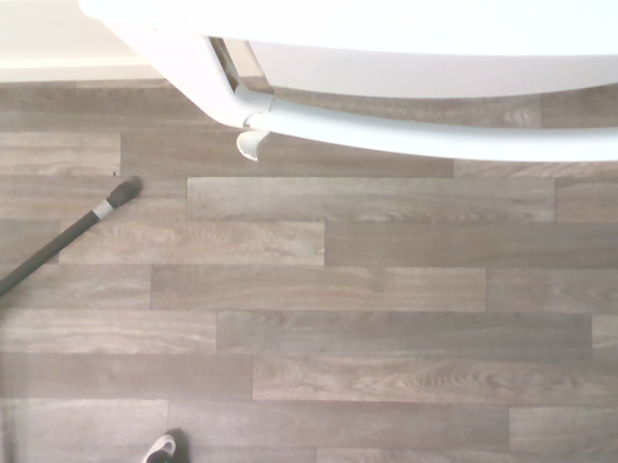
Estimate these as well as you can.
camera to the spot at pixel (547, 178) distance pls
About 1130 millimetres from the camera.
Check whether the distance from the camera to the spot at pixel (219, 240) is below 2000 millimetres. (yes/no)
Yes
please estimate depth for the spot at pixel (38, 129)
About 1214 millimetres from the camera.
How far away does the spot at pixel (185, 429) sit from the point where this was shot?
The depth is 1154 millimetres.
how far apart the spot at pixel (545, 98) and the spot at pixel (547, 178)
roughly 123 millimetres
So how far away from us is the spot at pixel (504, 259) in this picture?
About 1126 millimetres from the camera.
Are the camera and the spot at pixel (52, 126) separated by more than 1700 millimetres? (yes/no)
No
